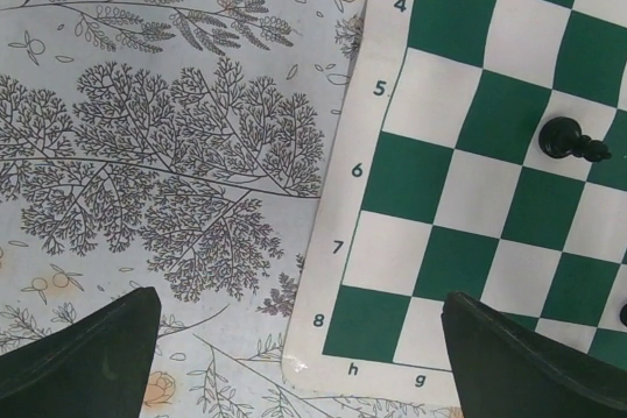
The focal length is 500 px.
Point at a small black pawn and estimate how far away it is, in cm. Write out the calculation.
Location: (563, 141)
Endpoints: (539, 135), (602, 142)
Size in the image = sqrt((602 - 539)^2 + (142 - 135)^2) = 63 px
True size ≈ 2.8 cm
Depth = focal length * true size / size in the image = 500 * 2.8 / 63 = 22.2 cm
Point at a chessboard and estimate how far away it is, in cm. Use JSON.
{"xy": [519, 39], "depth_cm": 22.6}
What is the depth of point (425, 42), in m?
0.219
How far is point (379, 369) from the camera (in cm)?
25.5
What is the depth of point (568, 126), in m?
0.231
